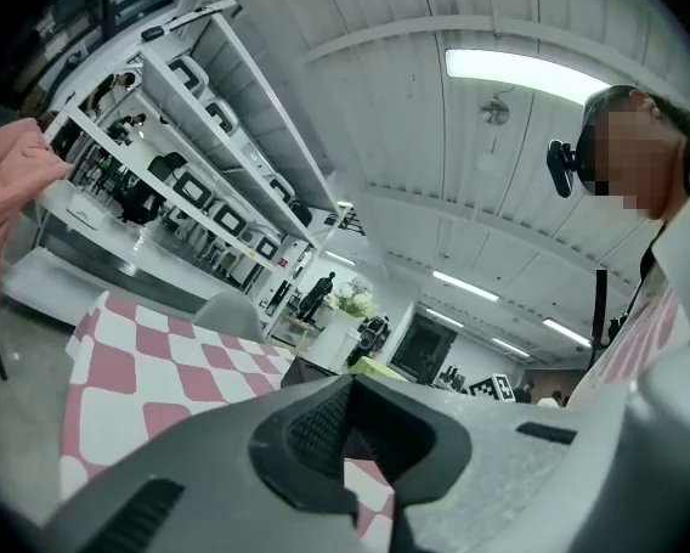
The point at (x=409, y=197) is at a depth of 244.5 centimetres.
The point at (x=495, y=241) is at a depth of 221.2 centimetres.
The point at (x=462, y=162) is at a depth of 161.4 centimetres.
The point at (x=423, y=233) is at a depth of 317.3 centimetres.
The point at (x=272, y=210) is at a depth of 153.6 centimetres.
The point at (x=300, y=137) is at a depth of 118.7 centimetres.
